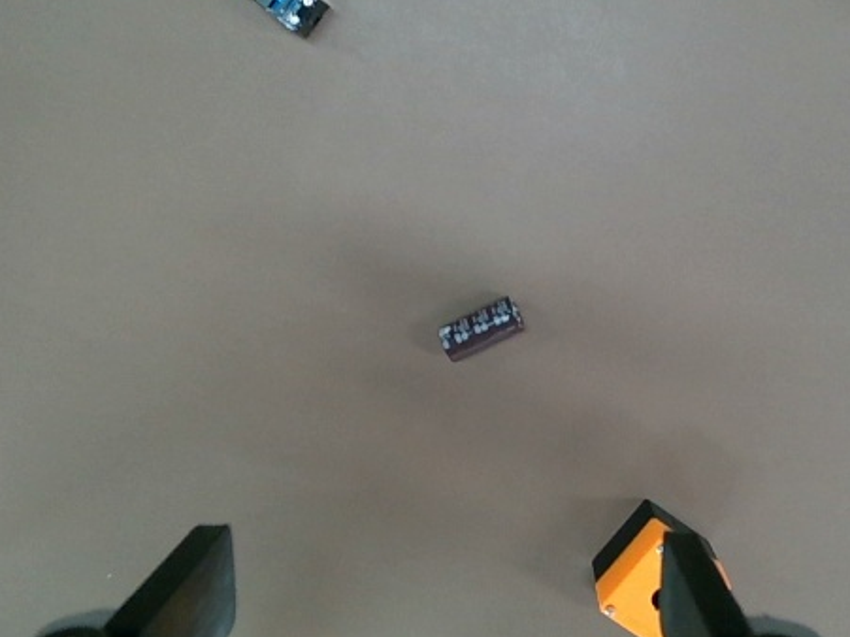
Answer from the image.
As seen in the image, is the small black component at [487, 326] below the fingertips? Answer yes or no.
No.

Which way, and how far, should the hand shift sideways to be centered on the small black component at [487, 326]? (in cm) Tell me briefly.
For the small black component at [487, 326]: 0.3 cm to the right.

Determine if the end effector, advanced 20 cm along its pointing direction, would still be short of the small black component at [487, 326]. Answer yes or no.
Yes

